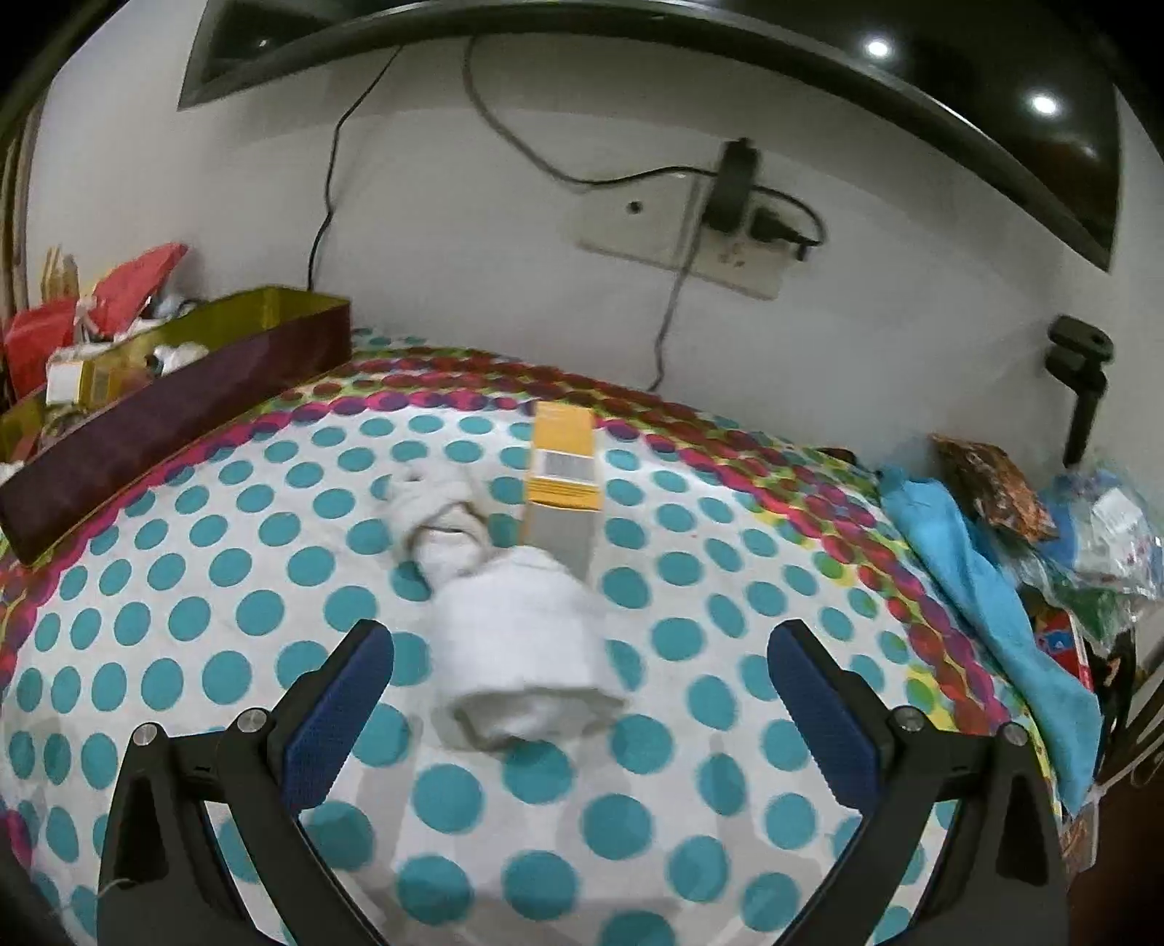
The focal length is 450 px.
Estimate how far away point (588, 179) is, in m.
0.304
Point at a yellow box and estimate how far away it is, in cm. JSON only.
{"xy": [564, 490], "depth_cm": 17.4}
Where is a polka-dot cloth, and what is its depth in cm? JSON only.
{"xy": [692, 822], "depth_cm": 12.1}
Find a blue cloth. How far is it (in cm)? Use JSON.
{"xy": [919, 507], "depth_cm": 29.0}
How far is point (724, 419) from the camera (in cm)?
38.7
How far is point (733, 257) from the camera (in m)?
0.312
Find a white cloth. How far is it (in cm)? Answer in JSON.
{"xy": [515, 629], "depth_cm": 12.6}
